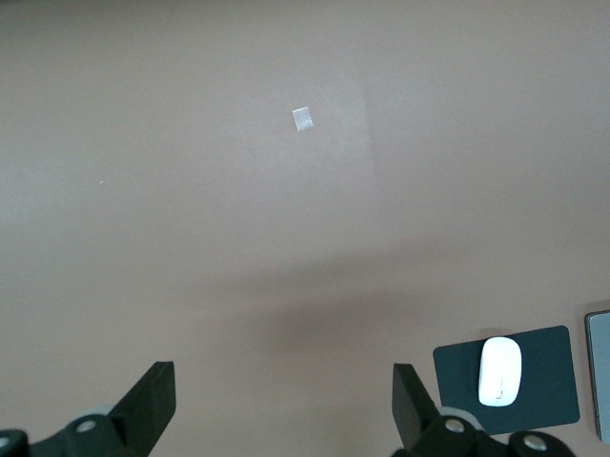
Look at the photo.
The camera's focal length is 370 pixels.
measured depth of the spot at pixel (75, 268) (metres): 0.59
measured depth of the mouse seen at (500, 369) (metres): 0.55
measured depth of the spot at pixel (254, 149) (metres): 0.55
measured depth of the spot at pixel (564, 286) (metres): 0.55
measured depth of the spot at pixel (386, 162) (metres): 0.54
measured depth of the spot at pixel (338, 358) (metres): 0.58
